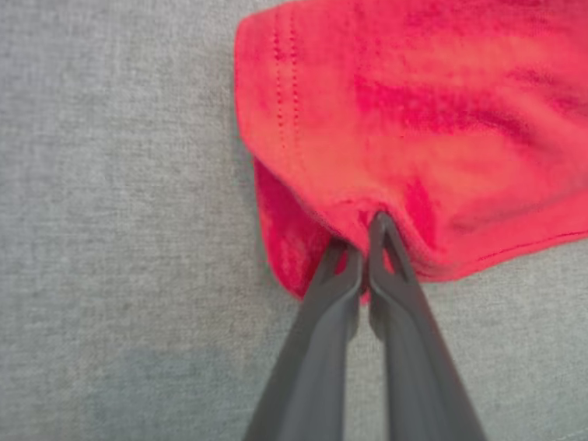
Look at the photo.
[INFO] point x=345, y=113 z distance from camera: 122 millimeters
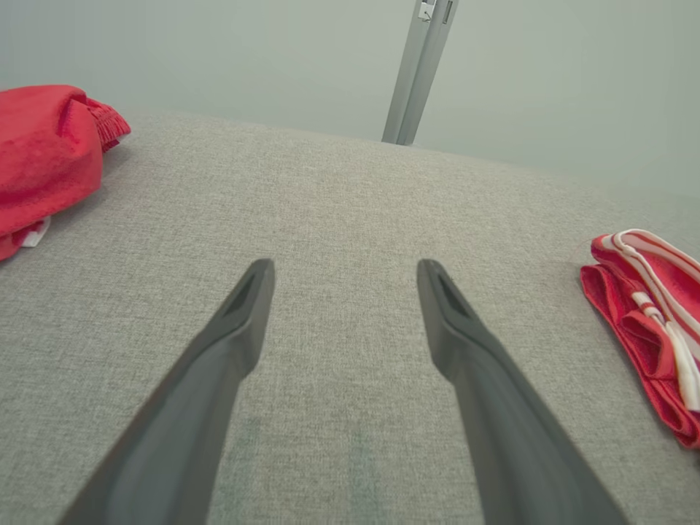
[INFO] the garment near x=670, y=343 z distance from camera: 198 millimeters
